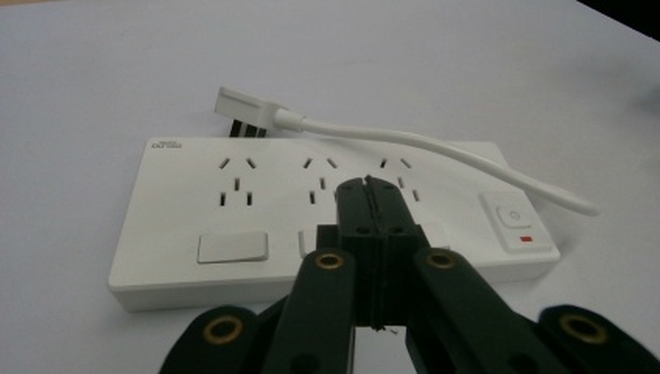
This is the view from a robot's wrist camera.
Pixel column 329, row 289 is at a depth of 0.065 metres.
Pixel column 581, row 200 is at a depth of 0.166 metres.
The flat plug at column 243, row 109 is at a depth of 0.193 metres.
The rocker switch at column 512, row 218 is at a depth of 0.180 metres.
Pixel column 72, row 282 is at a depth of 0.154 metres.
Pixel column 506, row 31 is at a depth of 0.390 metres.
Measured from the camera, the closer of pixel column 523, row 153 and pixel column 228, row 179 is pixel column 228, row 179.
